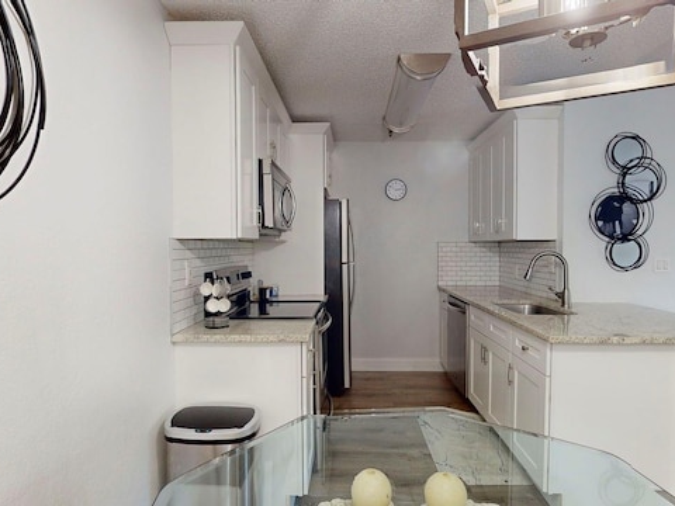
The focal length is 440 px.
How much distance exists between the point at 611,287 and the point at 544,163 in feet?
3.25

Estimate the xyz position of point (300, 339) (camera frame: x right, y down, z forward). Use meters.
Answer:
(-0.18, 0.41, 2.08)

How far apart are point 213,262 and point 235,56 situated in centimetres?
122

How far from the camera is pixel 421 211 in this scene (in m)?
4.73

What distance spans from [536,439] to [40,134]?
1.66 m

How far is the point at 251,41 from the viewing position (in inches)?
90.1

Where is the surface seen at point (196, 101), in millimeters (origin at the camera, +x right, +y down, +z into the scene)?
(-682, -730, 2124)

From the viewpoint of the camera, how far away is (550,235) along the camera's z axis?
3.22 m

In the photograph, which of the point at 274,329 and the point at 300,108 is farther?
the point at 300,108

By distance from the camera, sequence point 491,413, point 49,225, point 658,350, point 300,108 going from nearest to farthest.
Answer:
point 49,225
point 658,350
point 491,413
point 300,108

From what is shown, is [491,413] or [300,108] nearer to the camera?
[491,413]

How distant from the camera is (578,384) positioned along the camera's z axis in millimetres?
2143

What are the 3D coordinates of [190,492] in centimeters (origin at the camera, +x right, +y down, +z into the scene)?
(-35, 57, 105)

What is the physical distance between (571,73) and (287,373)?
2523 mm

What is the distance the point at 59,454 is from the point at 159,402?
0.70 meters

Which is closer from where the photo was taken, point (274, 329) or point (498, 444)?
point (498, 444)

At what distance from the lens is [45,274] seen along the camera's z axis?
4.04 ft

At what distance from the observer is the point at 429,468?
1288 mm

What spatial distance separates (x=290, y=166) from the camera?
3.79 m

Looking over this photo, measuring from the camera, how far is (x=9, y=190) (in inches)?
43.1

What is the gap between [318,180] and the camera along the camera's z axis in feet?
12.6

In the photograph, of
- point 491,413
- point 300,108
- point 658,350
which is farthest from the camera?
point 300,108

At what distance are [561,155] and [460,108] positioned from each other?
34.7 inches
